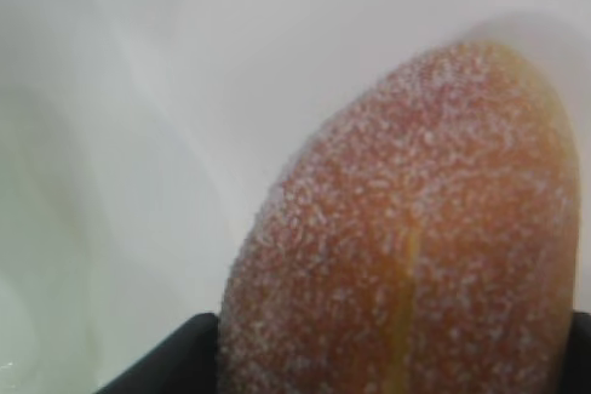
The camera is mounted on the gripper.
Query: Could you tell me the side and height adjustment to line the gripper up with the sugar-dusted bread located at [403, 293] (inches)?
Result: right by 0.1; up by 1.1
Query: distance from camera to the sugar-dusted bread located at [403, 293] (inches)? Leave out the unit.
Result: 3.4
